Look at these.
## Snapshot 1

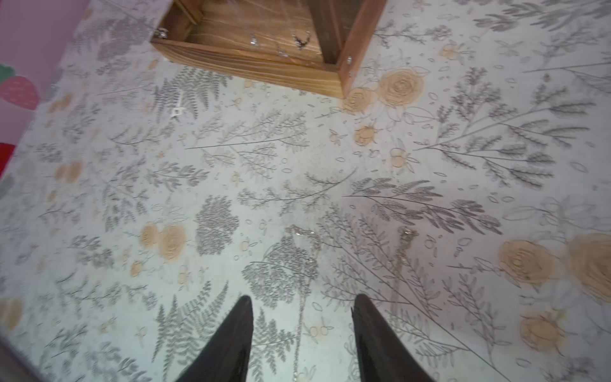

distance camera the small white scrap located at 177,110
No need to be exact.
28 centimetres
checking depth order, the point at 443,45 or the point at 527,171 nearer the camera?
the point at 527,171
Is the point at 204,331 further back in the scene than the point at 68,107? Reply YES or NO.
NO
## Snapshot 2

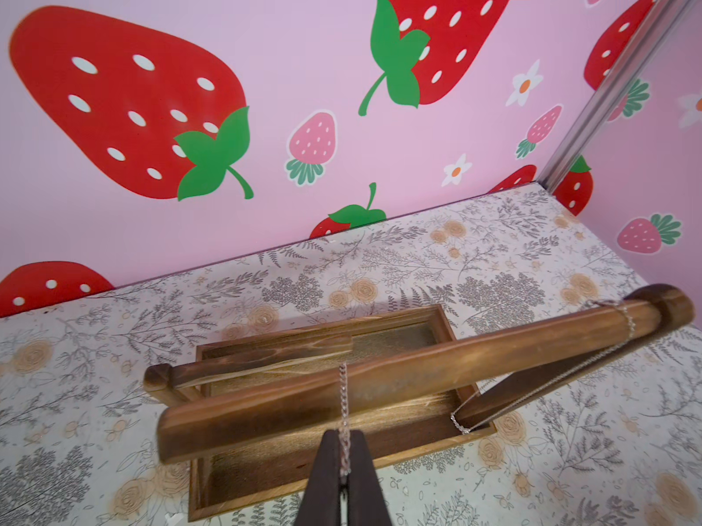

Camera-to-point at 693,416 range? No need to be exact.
36 centimetres
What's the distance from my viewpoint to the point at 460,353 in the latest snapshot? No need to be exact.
11 centimetres
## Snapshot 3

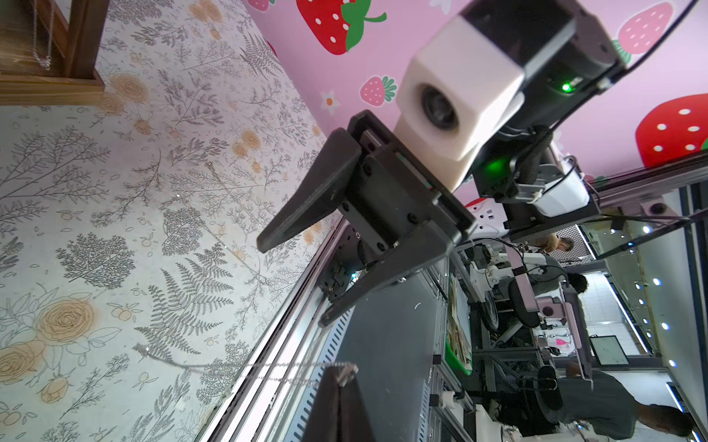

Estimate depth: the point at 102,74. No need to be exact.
31 centimetres
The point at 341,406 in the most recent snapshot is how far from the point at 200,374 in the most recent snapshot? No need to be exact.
32 centimetres
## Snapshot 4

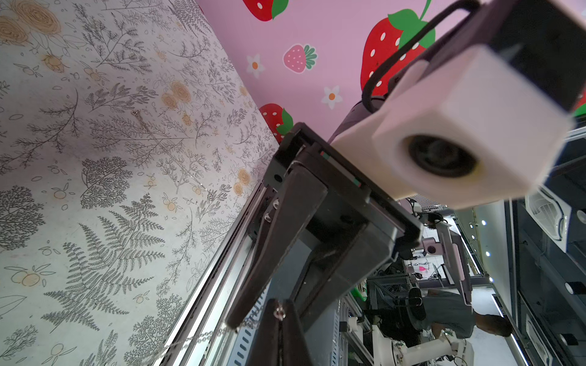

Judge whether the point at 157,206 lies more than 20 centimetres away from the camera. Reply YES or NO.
YES
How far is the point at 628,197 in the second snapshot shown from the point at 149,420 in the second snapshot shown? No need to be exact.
80 centimetres
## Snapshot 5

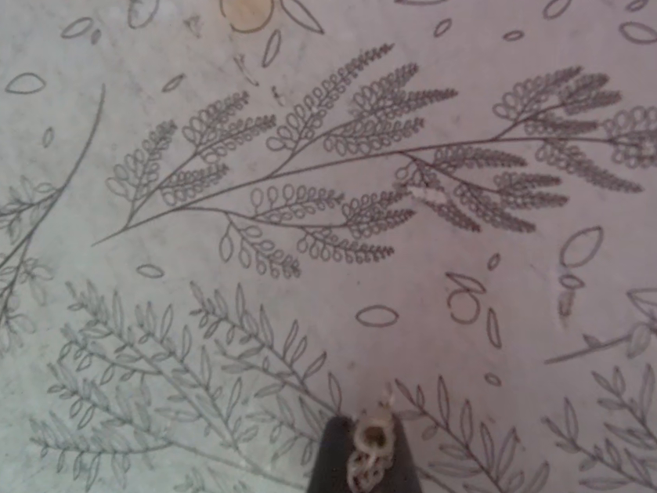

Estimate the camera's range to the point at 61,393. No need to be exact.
12 centimetres
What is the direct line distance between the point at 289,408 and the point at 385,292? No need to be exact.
3 centimetres
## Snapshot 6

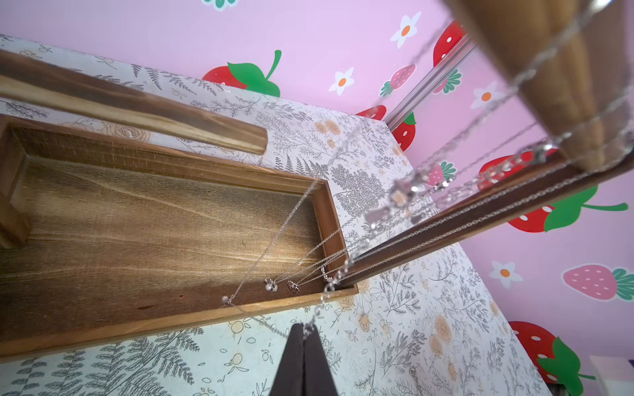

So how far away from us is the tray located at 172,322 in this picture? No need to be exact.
15 centimetres
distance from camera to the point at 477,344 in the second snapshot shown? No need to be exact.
12 centimetres
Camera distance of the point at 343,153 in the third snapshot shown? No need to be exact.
16 centimetres
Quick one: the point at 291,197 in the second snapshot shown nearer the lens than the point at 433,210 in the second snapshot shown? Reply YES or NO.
YES
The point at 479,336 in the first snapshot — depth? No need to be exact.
15 centimetres
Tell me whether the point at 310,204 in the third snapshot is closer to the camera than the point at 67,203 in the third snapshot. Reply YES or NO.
YES
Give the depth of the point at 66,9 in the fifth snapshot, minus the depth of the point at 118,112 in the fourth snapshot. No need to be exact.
-20 centimetres
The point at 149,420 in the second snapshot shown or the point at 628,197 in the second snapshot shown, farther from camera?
the point at 628,197 in the second snapshot shown
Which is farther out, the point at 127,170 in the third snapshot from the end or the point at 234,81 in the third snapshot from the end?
the point at 234,81 in the third snapshot from the end
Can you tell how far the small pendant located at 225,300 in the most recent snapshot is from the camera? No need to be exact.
21 centimetres
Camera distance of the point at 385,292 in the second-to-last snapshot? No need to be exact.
10 centimetres
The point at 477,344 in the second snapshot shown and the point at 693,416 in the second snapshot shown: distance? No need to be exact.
47 centimetres
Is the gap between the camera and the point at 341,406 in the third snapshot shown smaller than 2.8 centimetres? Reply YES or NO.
NO
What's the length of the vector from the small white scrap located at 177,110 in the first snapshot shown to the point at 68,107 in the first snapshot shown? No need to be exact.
24 centimetres
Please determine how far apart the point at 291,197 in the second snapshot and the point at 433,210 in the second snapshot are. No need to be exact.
26 centimetres
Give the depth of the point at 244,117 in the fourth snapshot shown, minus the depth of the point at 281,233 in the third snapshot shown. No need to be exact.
40 centimetres
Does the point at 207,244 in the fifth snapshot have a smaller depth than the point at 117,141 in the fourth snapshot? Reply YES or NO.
YES
